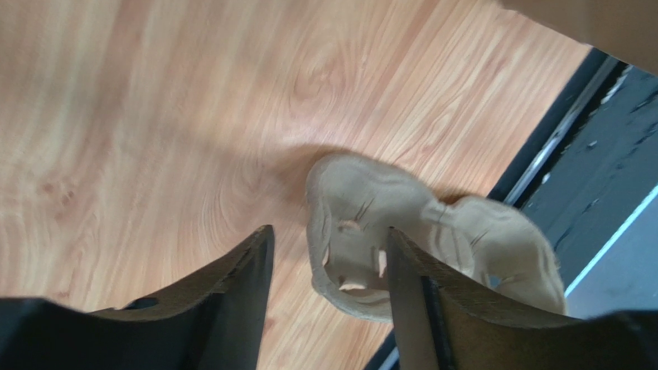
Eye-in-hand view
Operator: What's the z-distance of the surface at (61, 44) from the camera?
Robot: 17.8 centimeters.
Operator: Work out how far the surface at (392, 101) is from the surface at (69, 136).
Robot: 18.8 centimeters.
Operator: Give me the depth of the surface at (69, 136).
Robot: 19.7 centimeters.
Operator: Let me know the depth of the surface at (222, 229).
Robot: 24.4 centimeters.
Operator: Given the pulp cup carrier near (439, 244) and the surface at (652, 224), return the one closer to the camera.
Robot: The pulp cup carrier near (439, 244).
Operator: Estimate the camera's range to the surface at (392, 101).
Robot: 23.3 centimeters.
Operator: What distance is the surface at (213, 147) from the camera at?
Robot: 21.9 centimeters.
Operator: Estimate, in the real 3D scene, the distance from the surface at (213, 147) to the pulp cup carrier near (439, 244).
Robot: 15.7 centimeters.
